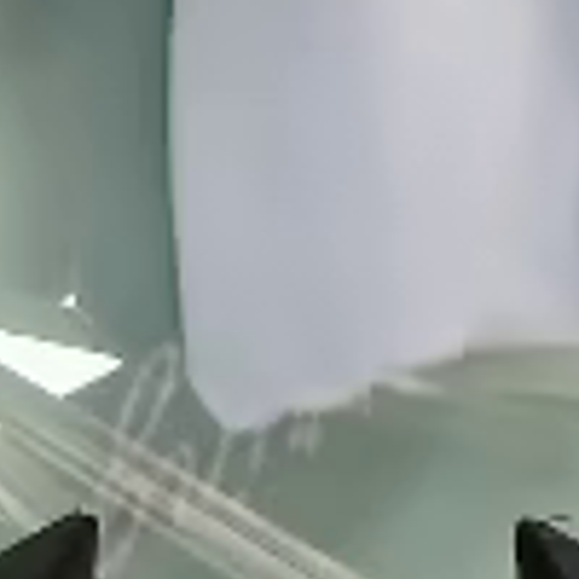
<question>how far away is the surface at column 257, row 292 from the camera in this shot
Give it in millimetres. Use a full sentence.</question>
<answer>From the viewpoint of this photo, the surface at column 257, row 292 is 251 millimetres away.</answer>
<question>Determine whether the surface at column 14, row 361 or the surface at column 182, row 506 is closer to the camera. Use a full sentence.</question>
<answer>Between the surface at column 14, row 361 and the surface at column 182, row 506, the one that comes first in depth is the surface at column 14, row 361.</answer>
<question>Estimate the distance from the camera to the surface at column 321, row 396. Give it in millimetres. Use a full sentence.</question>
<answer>The distance from the camera to the surface at column 321, row 396 is 276 millimetres.</answer>
